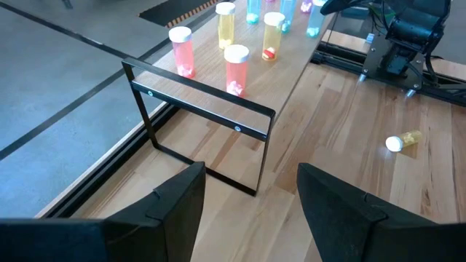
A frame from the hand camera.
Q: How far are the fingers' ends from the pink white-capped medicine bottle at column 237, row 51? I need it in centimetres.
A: My estimate: 17.9 cm.
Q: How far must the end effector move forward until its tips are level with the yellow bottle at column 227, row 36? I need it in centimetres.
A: Approx. 29.1 cm.
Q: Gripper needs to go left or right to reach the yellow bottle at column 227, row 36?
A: Left for the yellow bottle at column 227, row 36.
